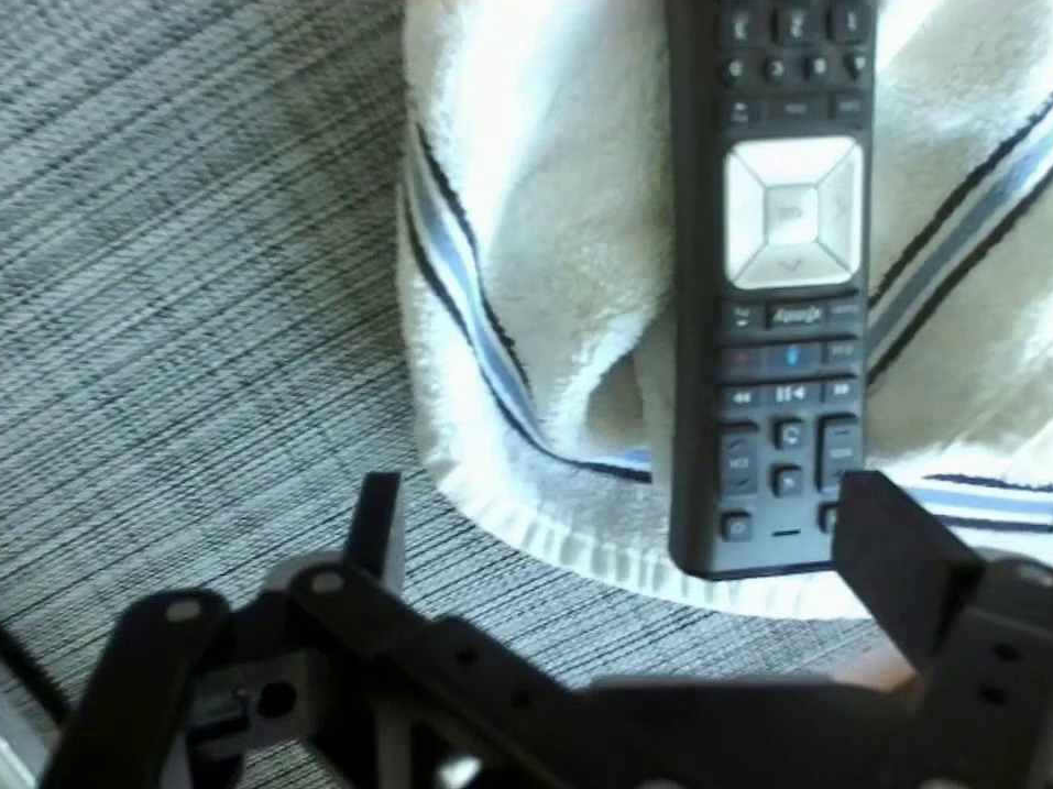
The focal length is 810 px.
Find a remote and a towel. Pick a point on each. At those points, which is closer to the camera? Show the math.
Remote: pixel (771, 53), depth ≈ 17.5 cm
Towel: pixel (1011, 333), depth ≈ 19.9 cm
Depths: 17.5 < 19.9
Closer to the camera: remote
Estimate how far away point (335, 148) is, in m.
0.235
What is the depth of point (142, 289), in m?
0.245
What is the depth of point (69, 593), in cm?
27.1
